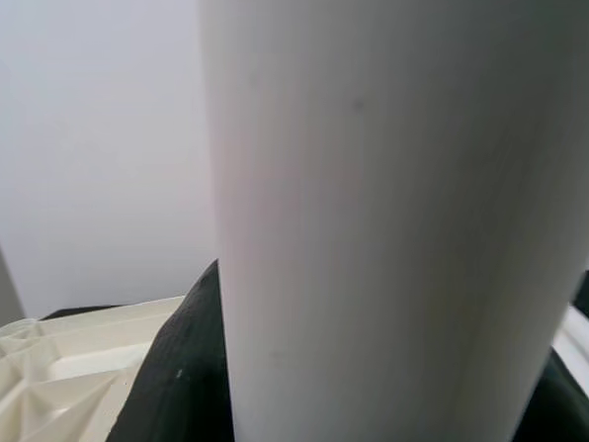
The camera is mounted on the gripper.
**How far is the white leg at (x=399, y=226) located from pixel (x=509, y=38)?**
2.2 centimeters.

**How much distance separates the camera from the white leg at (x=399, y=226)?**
4.7 centimeters.

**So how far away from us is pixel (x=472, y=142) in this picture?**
4.3 centimeters.

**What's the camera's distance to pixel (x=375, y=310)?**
5.1 centimeters.

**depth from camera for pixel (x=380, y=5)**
4.0 centimeters.

